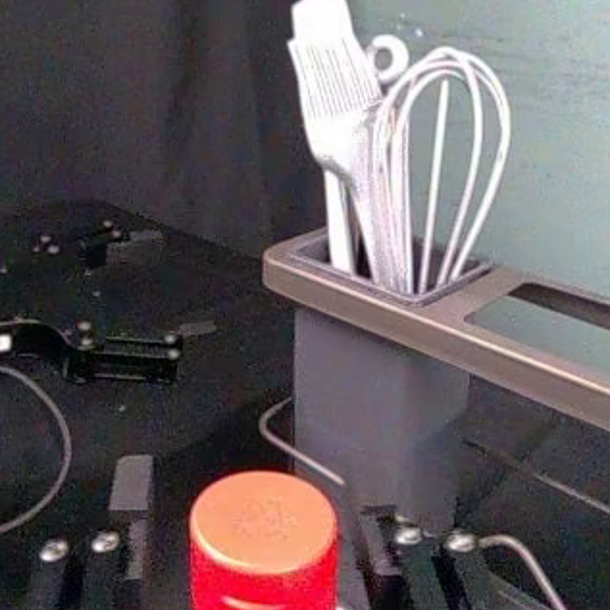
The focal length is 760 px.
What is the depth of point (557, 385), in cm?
21.5
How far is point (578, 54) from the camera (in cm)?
72.7
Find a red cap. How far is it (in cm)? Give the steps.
Location: (262, 551)
Endpoints: (189, 556), (339, 556)
Span in the image = 339 − 189 = 150 px
Actual span ≈ 2.9 cm
Depth = focal length × actual span ÷ span in the image = 760 × 2.9 ÷ 150 = 14.7 cm
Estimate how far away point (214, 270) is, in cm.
67.4
